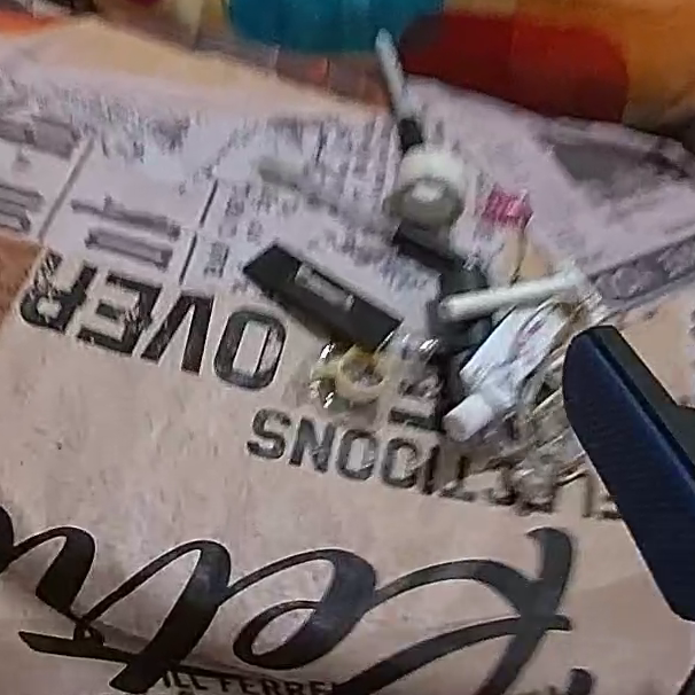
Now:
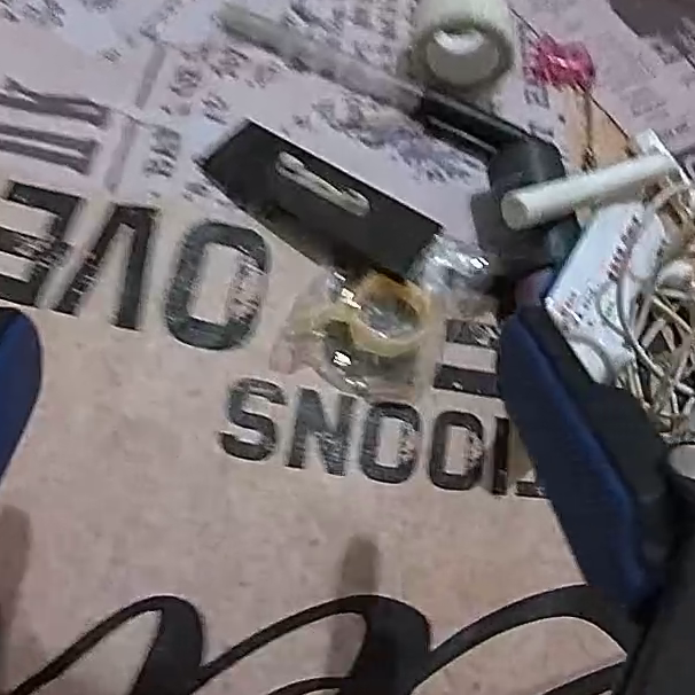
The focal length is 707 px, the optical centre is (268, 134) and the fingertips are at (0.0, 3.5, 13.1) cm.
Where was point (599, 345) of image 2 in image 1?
[492, 403]
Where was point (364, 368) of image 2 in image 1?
[343, 407]
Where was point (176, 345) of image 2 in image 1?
[221, 385]
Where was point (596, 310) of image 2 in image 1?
[494, 380]
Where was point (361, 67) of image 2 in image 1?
[357, 205]
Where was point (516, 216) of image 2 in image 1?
[445, 314]
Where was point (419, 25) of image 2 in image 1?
[400, 180]
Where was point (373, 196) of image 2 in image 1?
[356, 298]
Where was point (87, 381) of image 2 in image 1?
[162, 404]
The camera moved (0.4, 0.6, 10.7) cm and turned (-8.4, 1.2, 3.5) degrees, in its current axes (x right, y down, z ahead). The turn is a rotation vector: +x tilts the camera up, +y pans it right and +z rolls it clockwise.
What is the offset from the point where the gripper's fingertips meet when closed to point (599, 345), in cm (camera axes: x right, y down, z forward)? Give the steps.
Same point in image 1: (492, 403)
Lens distortion: too large to triangulate
Estimated depth ~ 16.5 cm
Right of the camera ~ 8.7 cm
Down from the camera ~ 5.5 cm
From the fingertips = (right, down, depth) - fingertips = (8.7, 5.5, 16.5) - (0.0, 3.5, 13.1) = (8.7, 2.0, 3.4) cm
Between the fingers? no
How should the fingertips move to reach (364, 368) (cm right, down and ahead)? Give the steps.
Same point in image 1: (343, 407)
Lens distortion: too large to triangulate
Estimated depth ~ 18.2 cm
Right of the camera ~ 2.6 cm
Down from the camera ~ 6.3 cm
From the fingertips = (right, down, depth) - fingertips = (2.6, 6.3, 18.2) - (0.0, 3.5, 13.1) = (2.6, 2.8, 5.1) cm
Between the fingers? no
